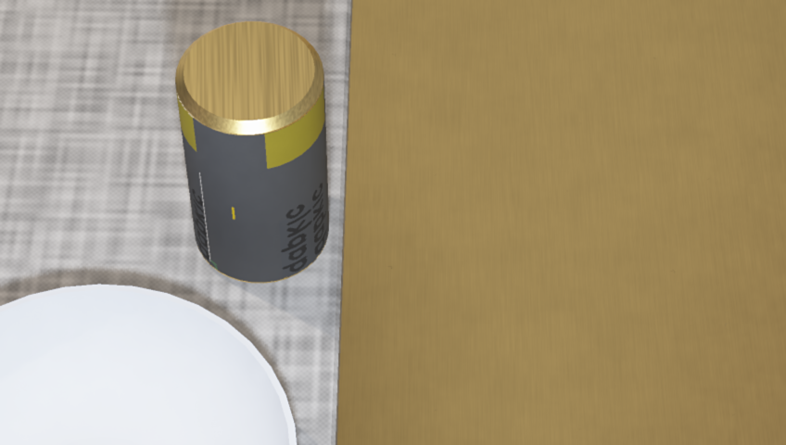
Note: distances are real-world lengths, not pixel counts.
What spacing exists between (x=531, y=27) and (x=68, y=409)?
129.8 centimetres

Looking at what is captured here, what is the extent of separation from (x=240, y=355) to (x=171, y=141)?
6.57 inches

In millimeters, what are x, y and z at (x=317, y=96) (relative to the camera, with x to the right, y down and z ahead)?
(-33, -55, 842)

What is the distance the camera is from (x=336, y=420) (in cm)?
89.6

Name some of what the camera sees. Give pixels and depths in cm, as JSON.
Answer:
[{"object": "can", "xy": [255, 149], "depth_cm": 83.9}]

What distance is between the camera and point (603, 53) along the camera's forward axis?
208.1cm

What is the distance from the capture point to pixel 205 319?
85.8 cm

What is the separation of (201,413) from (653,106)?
1.24 meters

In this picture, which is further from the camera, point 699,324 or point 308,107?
point 699,324

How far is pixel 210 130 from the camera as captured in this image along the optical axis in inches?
32.83

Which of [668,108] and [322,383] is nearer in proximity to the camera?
[322,383]

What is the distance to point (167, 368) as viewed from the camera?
87.5 cm

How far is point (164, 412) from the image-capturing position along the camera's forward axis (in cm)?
87.4

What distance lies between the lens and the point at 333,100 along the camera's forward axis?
0.99m

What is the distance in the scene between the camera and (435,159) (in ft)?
6.54

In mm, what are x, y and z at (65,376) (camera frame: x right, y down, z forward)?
(-150, 71, 877)

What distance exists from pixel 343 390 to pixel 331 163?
2.873ft
